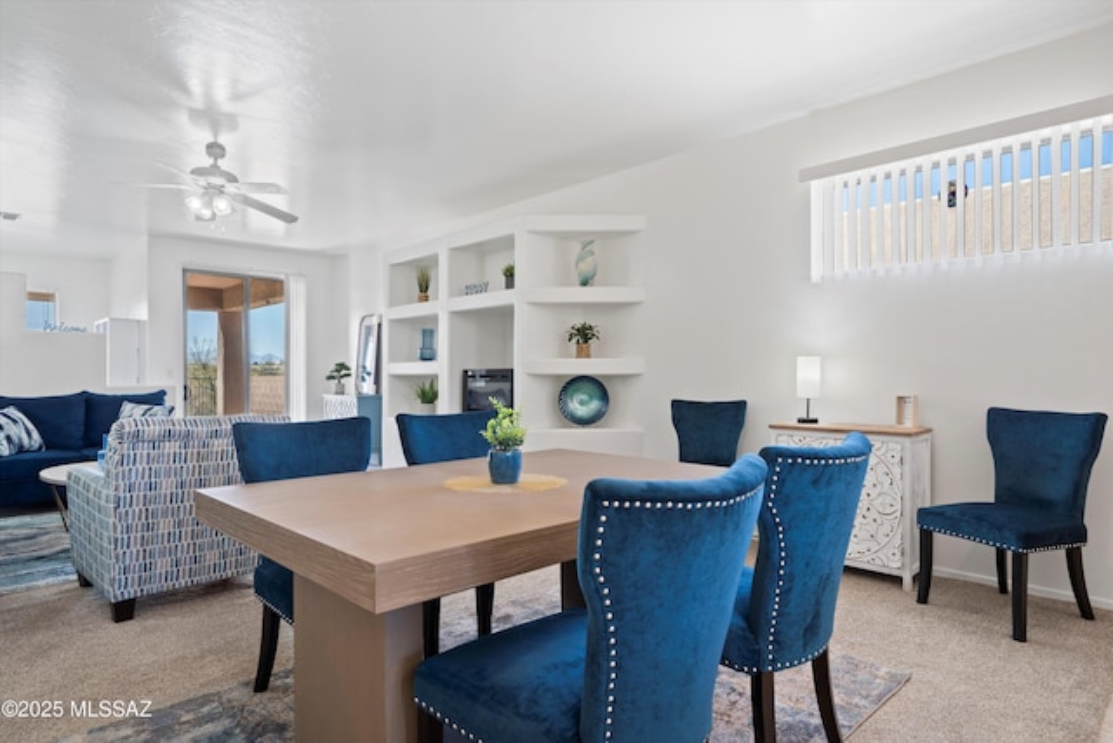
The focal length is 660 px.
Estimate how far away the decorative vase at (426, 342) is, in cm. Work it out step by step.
Edges: (427, 327), (427, 361)
Physical size ≈ 34.8 cm
Size in the image = 361 - 327 = 34 px
Depth = focal length * physical size / size in the image = 660 * 34.8 / 34 = 675.5 cm
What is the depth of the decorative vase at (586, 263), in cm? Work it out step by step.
Edges: (586, 239), (586, 287)
Physical size ≈ 36.9 cm
Size in the image = 287 - 239 = 48 px
Depth = focal length * physical size / size in the image = 660 * 36.9 / 48 = 507.4 cm
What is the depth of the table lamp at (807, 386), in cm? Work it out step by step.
Edges: (808, 356), (808, 424)
Physical size ≈ 39.0 cm
Size in the image = 424 - 356 = 68 px
Depth = focal length * physical size / size in the image = 660 * 39.0 / 68 = 378.5 cm
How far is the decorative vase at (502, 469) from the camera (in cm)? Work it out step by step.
Edges: (505, 449), (505, 485)
Physical size ≈ 10.6 cm
Size in the image = 485 - 449 = 36 px
Depth = focal length * physical size / size in the image = 660 * 10.6 / 36 = 194.3 cm
